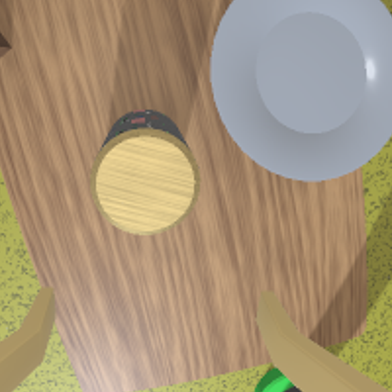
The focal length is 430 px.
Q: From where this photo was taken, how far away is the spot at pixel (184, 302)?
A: 417 mm
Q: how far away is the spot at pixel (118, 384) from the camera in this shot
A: 440 mm
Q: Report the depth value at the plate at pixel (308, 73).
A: 361 mm
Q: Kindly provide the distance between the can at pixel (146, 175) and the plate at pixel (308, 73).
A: 195 mm
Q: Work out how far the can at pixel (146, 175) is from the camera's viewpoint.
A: 250 mm
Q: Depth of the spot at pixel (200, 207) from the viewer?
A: 389 mm
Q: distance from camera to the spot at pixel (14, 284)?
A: 393 mm
